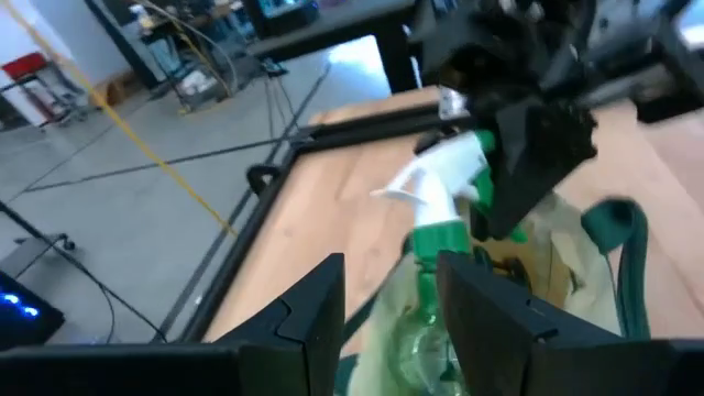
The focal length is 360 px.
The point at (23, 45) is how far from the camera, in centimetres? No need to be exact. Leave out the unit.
512
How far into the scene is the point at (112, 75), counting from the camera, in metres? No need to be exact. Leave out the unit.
5.52
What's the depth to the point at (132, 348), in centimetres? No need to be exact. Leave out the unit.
4
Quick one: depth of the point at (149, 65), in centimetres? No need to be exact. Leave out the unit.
493
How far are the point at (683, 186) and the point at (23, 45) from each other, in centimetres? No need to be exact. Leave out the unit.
735
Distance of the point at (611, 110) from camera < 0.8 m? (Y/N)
Y
